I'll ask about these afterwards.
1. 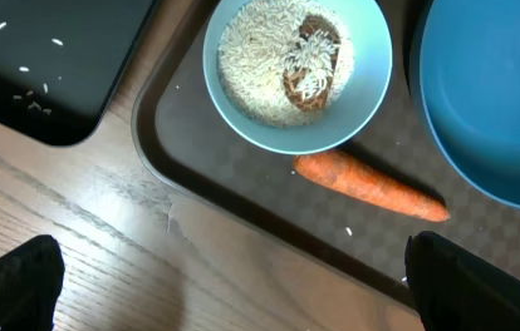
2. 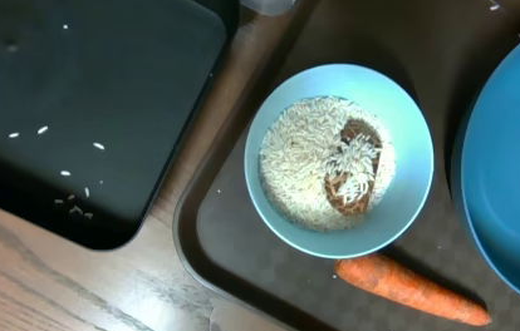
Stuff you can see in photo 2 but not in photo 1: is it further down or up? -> Up.
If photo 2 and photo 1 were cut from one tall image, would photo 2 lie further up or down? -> Up.
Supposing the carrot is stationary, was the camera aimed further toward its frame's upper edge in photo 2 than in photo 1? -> Yes.
